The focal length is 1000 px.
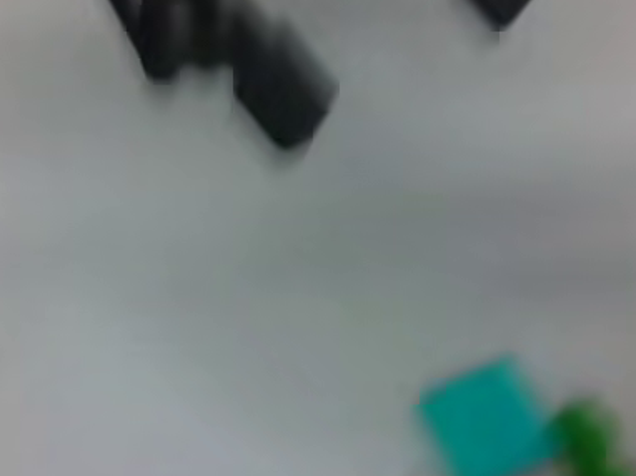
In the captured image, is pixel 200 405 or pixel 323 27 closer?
pixel 200 405

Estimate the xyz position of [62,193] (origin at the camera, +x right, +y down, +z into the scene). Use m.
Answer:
(-0.093, -0.016, 0.363)

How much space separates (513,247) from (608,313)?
0.123ft

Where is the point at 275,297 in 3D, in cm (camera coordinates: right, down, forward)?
(-1.4, 2.0, 34.1)

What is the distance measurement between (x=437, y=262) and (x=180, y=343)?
0.09m

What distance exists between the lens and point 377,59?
15.55 inches

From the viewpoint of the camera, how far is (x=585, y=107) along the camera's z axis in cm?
38.2

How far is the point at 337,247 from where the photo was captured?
35.1 cm

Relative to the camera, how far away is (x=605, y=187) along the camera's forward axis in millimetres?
364

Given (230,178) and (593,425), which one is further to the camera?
(230,178)

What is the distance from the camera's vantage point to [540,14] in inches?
15.95

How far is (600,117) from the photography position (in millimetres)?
379

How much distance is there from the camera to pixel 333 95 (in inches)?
15.20

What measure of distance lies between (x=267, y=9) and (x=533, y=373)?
0.595 feet

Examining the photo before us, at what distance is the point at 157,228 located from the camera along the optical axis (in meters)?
0.35

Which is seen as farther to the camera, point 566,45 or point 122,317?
point 566,45

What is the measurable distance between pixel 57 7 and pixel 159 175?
96 mm

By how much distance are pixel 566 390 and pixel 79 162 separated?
189mm

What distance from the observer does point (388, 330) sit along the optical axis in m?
0.34

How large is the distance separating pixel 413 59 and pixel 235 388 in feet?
0.49

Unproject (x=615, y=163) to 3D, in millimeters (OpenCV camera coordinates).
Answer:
(104, -26, 369)
